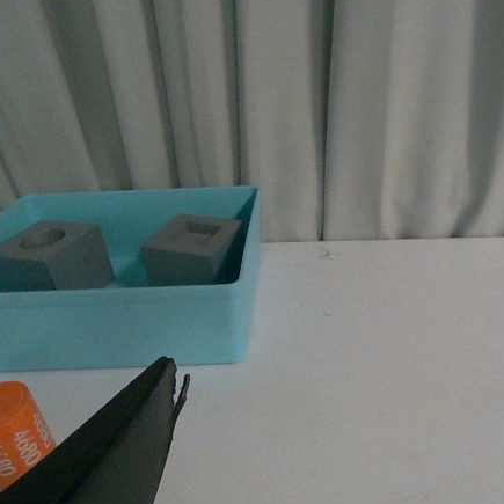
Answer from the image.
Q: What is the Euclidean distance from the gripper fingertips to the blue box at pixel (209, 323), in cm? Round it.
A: 36
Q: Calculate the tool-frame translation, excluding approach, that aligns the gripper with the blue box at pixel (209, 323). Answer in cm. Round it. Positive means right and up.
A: [-10, -20]
